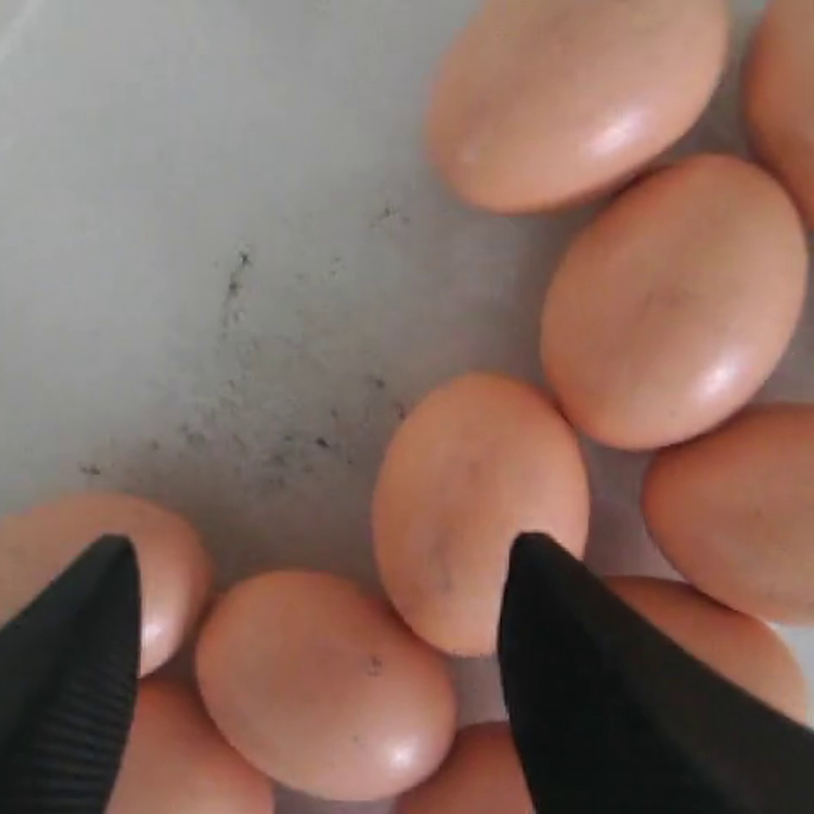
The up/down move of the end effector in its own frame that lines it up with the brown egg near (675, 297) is 3.2 centimetres up.
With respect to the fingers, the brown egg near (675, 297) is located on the right.
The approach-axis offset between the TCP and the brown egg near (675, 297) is 4.1 centimetres.
